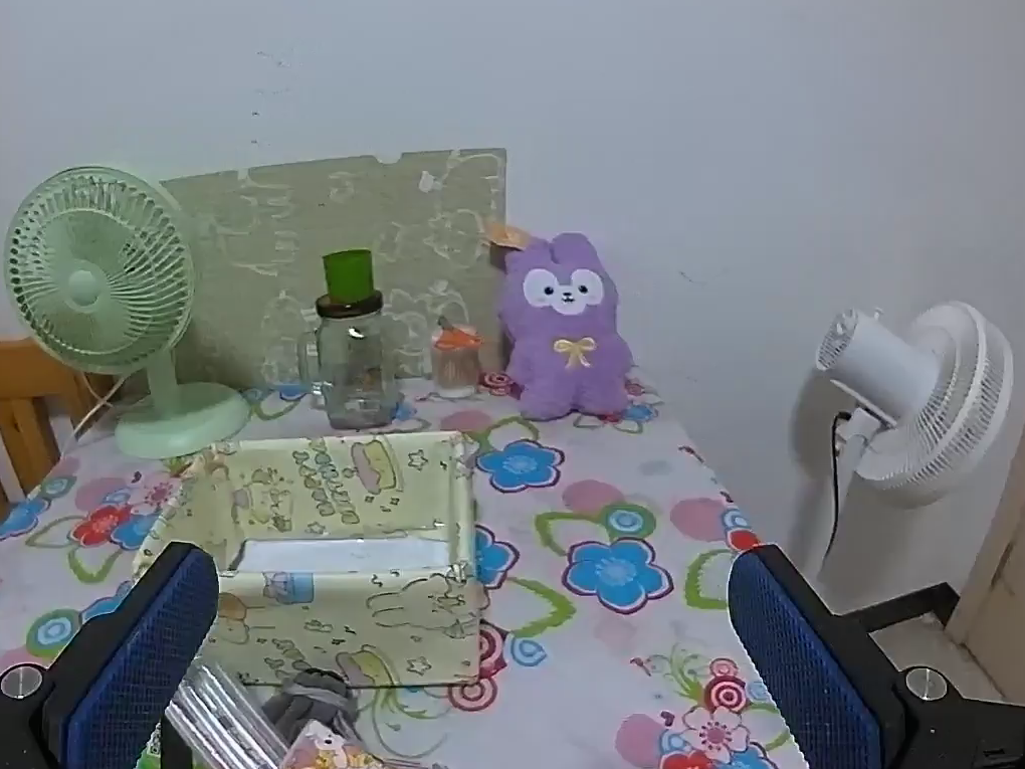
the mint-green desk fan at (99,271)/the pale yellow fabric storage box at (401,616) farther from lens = The mint-green desk fan.
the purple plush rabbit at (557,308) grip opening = 0.118 metres.
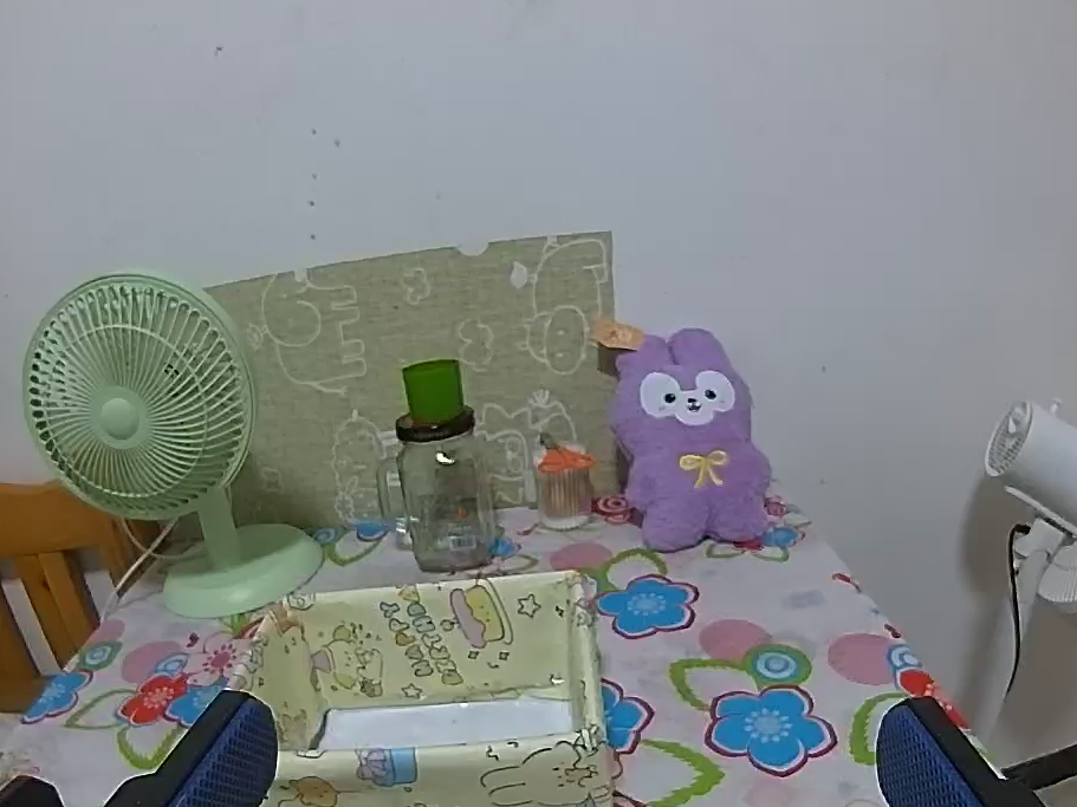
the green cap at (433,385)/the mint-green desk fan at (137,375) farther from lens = The green cap.
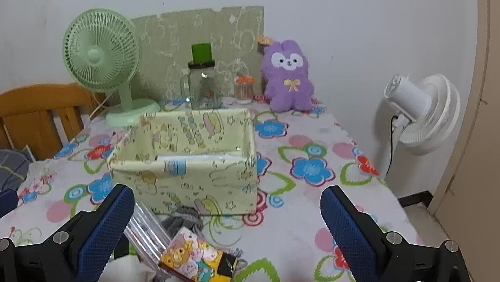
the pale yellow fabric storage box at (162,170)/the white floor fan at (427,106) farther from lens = The white floor fan.
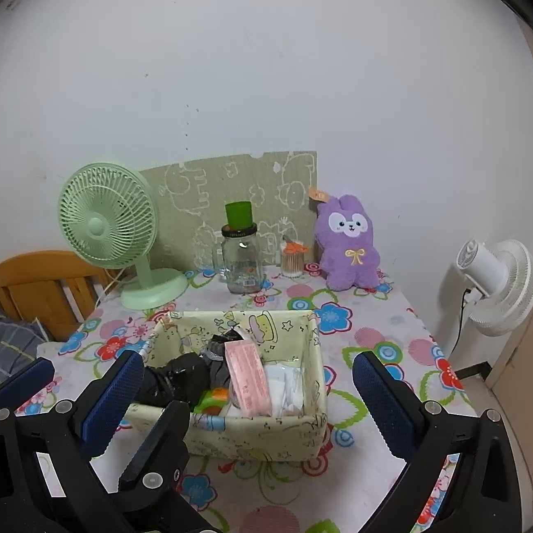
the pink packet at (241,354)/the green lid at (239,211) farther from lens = The green lid.
